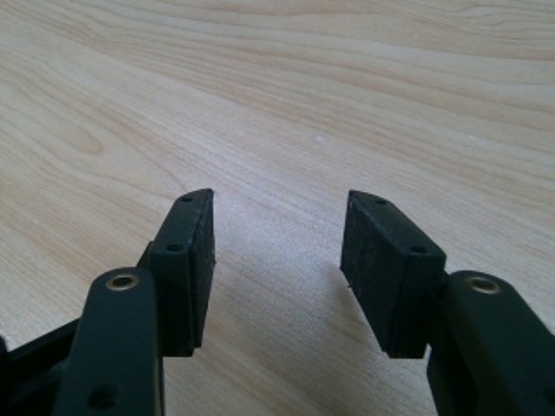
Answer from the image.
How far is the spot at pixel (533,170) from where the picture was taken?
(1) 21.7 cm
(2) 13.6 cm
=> 2
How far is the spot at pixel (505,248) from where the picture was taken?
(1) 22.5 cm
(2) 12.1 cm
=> 2
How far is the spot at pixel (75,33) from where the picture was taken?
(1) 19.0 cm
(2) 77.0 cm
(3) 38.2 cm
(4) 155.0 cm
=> 1
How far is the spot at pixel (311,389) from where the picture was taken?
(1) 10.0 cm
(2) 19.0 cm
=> 1
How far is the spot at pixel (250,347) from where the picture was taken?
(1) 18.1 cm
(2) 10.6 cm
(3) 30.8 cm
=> 2
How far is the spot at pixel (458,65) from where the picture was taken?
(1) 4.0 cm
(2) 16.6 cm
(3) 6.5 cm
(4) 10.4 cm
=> 2
